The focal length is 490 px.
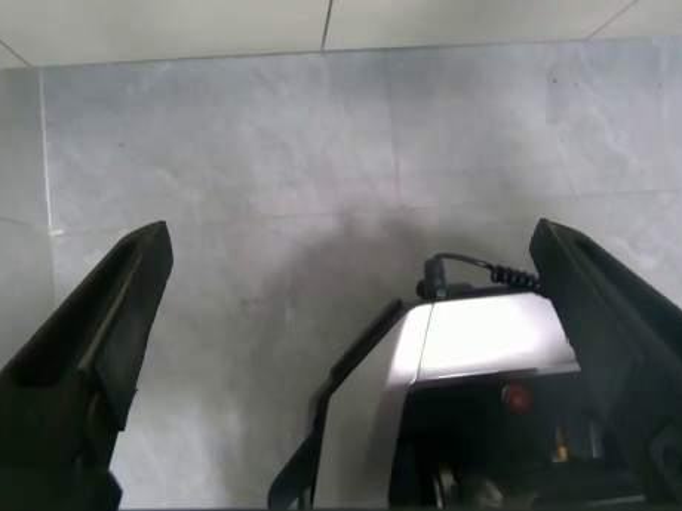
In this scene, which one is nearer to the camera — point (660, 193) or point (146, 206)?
point (146, 206)

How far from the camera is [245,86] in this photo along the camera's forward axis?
30.95 inches

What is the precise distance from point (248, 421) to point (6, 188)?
0.496 metres

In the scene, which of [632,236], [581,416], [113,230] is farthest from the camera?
[632,236]

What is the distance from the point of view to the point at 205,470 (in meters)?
0.772

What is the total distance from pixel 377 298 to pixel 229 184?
306mm

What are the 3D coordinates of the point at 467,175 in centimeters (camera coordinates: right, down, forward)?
(21.2, -13.4, 82.7)

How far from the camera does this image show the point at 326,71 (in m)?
0.806

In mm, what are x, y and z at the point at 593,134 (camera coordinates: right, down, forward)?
(444, -214, 869)

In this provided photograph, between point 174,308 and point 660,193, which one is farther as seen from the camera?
point 660,193

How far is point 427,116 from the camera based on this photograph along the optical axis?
82.5 cm

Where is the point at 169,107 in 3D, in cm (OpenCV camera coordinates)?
(-27.8, -23.9, 76.9)

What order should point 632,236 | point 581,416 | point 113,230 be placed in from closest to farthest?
point 581,416 < point 113,230 < point 632,236

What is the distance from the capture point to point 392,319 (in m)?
0.563

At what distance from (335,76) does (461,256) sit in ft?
1.207

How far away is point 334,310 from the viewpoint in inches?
31.35

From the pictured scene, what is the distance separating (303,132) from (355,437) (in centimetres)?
48.5

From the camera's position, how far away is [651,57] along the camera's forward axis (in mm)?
901

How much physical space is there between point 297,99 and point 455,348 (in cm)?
47.9

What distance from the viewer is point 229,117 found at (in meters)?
0.782

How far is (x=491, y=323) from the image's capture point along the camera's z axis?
565 mm

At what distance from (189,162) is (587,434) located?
67.0 cm
